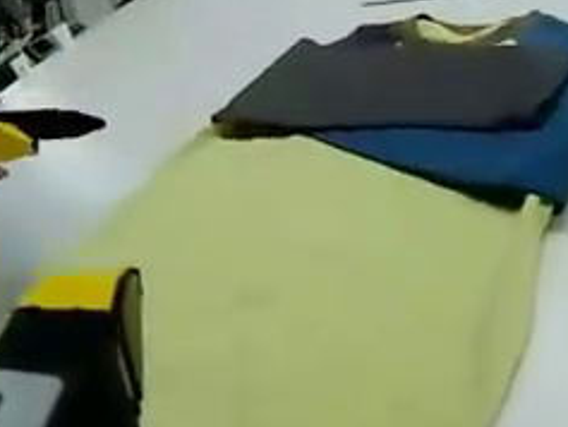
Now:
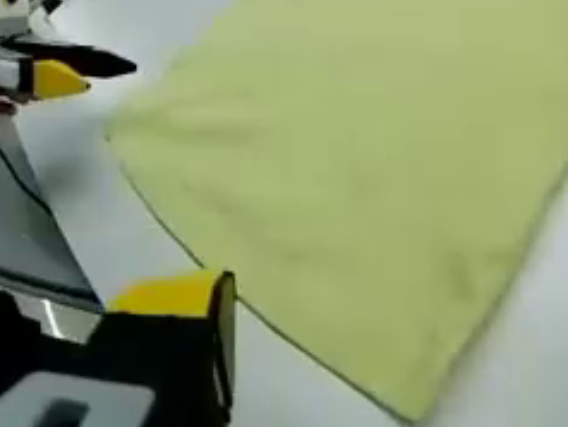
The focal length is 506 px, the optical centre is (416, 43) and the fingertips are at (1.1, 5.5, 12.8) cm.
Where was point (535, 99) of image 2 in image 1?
[420, 423]
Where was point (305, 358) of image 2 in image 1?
out of view
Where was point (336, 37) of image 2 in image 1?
[244, 271]
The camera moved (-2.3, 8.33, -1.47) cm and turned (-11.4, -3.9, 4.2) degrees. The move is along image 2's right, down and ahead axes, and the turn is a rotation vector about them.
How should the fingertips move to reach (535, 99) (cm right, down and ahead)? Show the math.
Same point in image 1: (420, 423)
Lens distortion: too large to triangulate
Estimated depth: about 18.4 cm
Right of the camera = (x - centre x) * depth / focal length = (535 - 416) * 18.4 / 506 = 4.3 cm
Down from the camera = (y - centre y) * depth / focal length = (99 - 43) * 18.4 / 506 = 2.0 cm
From the fingertips = (right, down, depth) - fingertips = (4.3, 2.0, 18.4) - (1.1, 5.5, 12.8) = (3.2, -3.5, 5.6) cm
Would closing now pinch that exact spot? no
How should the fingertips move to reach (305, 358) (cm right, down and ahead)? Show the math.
Same point in image 1: out of view, so can't triangulate
Estimated depth: about 13.8 cm
Right of the camera: about -3.6 cm
Down from the camera: about 10.2 cm
From the fingertips = (right, down, depth) - fingertips = (-3.6, 10.2, 13.8) - (1.1, 5.5, 12.8) = (-4.7, 4.7, 1.0) cm
Would closing now pinch that exact spot? no
